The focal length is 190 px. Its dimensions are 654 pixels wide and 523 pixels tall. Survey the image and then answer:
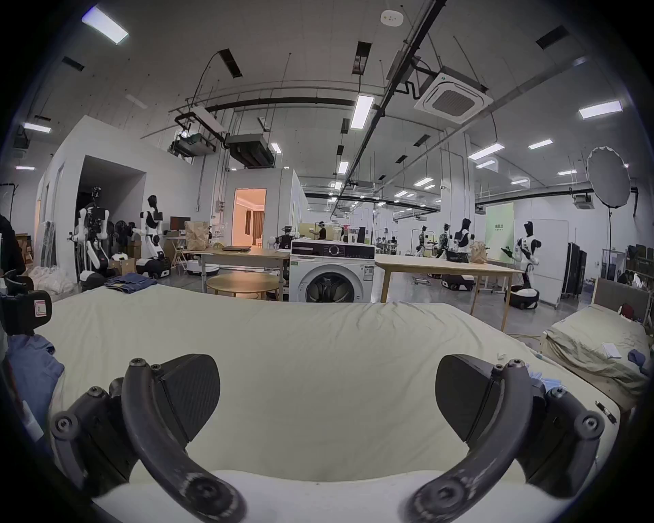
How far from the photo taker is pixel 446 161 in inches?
211.83

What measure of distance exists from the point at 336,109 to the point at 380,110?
2931 mm

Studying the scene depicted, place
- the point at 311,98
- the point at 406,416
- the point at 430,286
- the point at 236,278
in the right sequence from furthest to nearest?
1. the point at 430,286
2. the point at 311,98
3. the point at 236,278
4. the point at 406,416

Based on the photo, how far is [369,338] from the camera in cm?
57.2

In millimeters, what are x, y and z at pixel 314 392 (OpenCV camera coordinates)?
(-26, 264, 334)

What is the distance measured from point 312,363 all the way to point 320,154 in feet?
30.113

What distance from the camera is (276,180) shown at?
5.939 meters

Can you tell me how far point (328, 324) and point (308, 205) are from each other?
8042mm

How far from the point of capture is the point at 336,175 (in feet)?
27.217

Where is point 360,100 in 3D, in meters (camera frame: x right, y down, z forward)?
(0.598, -2.893, 2.654)

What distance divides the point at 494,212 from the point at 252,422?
5.749 metres

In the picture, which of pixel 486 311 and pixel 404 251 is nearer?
pixel 486 311

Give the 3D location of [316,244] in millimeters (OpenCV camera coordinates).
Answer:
(-71, -111, 1288)

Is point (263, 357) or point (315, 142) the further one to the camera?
point (315, 142)

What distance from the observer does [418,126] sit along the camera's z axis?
5.326 meters

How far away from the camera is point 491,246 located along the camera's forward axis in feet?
12.016

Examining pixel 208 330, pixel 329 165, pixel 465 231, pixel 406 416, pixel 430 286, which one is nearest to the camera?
pixel 406 416

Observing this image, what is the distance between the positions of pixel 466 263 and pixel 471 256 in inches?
11.99

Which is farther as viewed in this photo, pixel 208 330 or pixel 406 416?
pixel 208 330

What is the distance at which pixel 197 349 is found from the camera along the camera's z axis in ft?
1.342

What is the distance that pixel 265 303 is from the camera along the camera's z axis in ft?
2.779

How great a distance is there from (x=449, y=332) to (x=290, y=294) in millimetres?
1024

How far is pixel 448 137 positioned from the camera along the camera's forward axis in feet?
13.918
